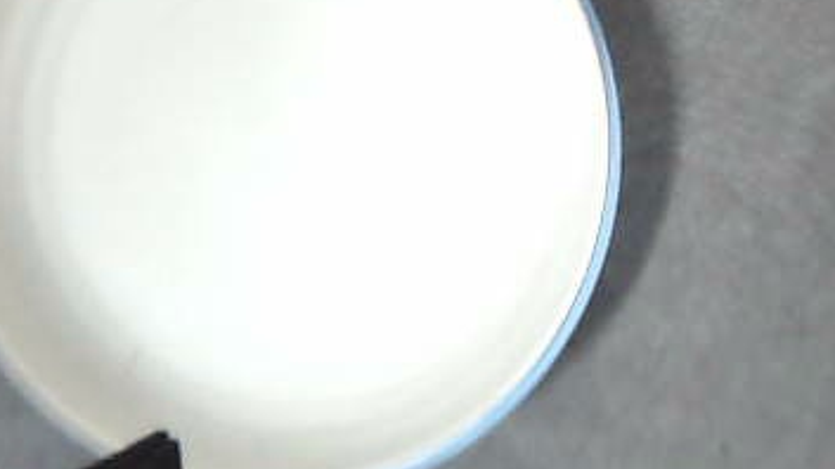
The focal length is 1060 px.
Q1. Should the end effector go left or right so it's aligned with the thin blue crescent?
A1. right

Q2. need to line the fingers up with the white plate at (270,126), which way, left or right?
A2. left

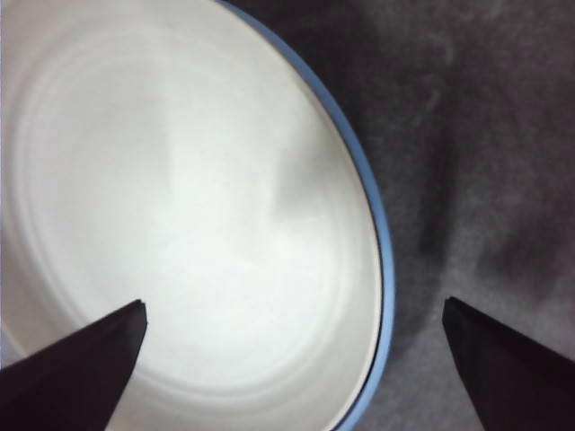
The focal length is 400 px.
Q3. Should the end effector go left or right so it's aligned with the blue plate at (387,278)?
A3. right

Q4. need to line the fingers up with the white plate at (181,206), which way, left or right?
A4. left

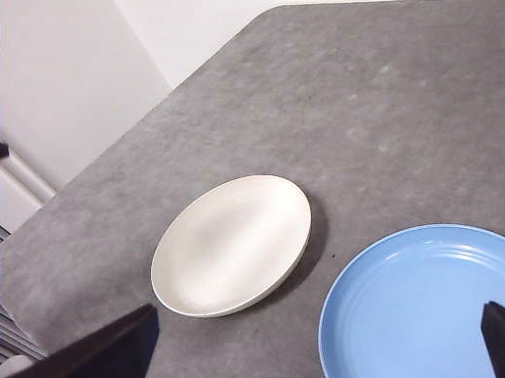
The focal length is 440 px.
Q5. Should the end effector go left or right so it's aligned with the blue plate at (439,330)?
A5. right

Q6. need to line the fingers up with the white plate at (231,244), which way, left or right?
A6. left

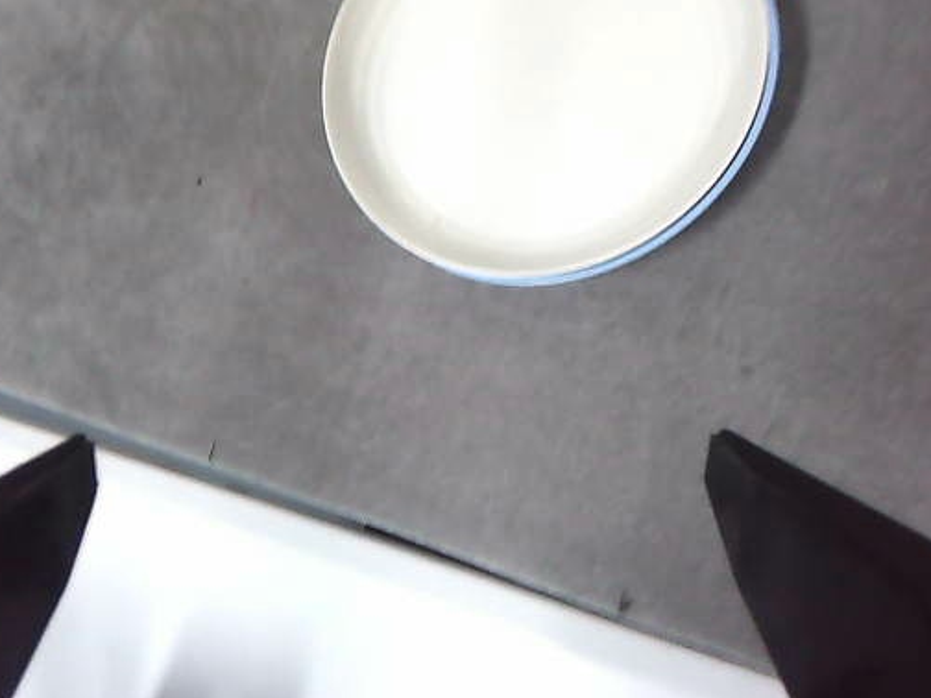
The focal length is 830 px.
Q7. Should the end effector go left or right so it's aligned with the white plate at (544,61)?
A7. right

